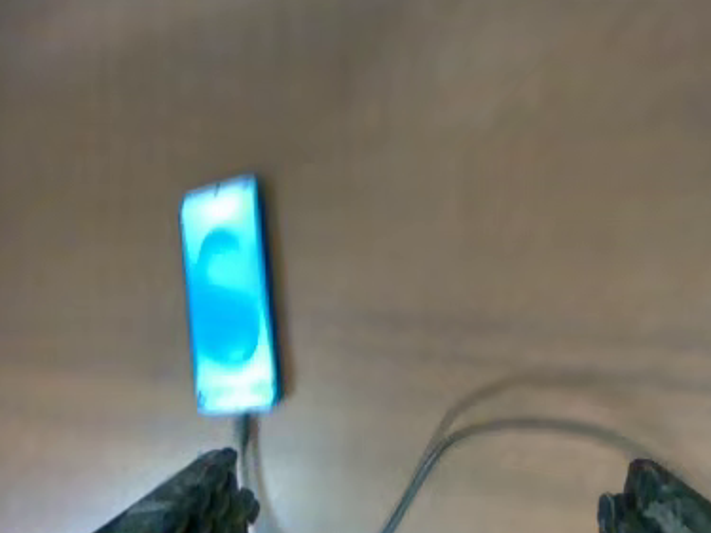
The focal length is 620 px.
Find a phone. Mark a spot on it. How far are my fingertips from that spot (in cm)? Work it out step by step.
Where the fingertips would meet: pixel (433, 485), depth ≈ 9.5 cm
Phone: pixel (232, 312), depth ≈ 43.5 cm
Ahead = object depth - fingertip depth = 43.5 - 9.5 = 34.0 cm
Right of the fingertips ≈ -14.3 cm
Down from the fingertips ≈ 0.2 cm
Total distance = √(ahead² + right² + down²) = √(34.0² + (-14.3)² + 0.2²) = 36.9 cm
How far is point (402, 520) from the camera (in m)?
0.384
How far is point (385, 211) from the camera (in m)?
0.400
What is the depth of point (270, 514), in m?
0.425
